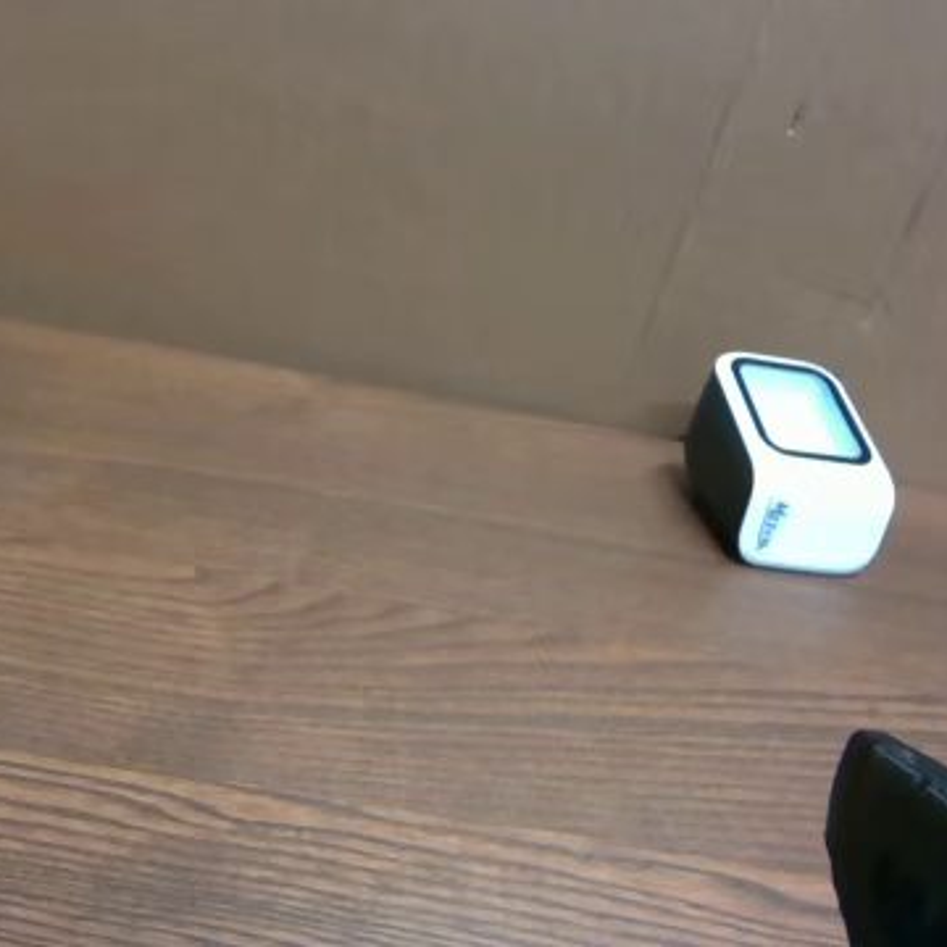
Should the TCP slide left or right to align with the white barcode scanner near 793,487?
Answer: right
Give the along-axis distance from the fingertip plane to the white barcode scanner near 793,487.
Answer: 35.2cm
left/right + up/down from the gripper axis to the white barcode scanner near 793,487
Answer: right: 23.6cm; down: 14.2cm
